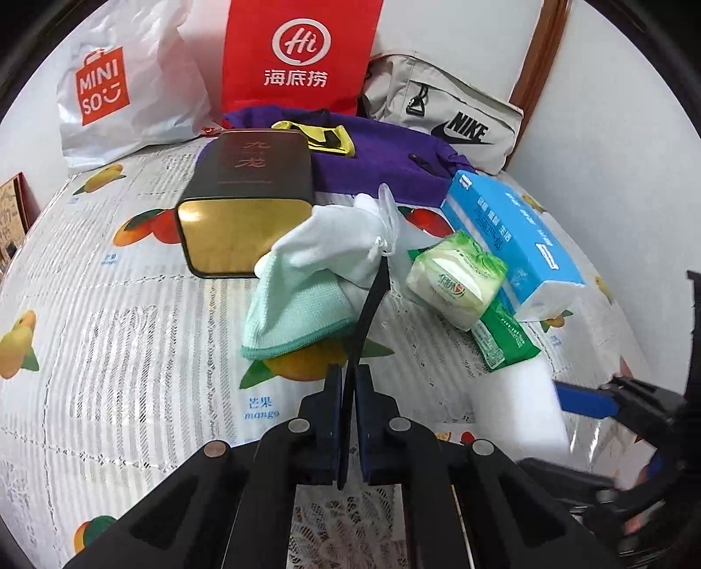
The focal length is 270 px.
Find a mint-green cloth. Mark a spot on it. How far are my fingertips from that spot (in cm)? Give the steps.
Where the fingertips would meet: at (345, 374), depth: about 13.1 cm
Mint-green cloth: at (290, 314), depth: about 15.1 cm
Ahead = object depth - fingertip depth = 15.1 - 13.1 = 2.0 cm
Right of the fingertips: about -3.1 cm
Down from the fingertips: about -2.9 cm
Distance = sqrt(ahead^2 + right^2 + down^2) = sqrt(2.0^2 + (-3.1)^2 + (-2.9)^2) = 4.7 cm
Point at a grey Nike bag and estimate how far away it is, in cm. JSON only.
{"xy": [410, 93], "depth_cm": 34.8}
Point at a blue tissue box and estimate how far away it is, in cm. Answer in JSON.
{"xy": [541, 285], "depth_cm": 15.8}
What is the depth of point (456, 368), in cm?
15.9
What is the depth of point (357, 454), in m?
0.12
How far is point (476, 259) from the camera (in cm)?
17.7
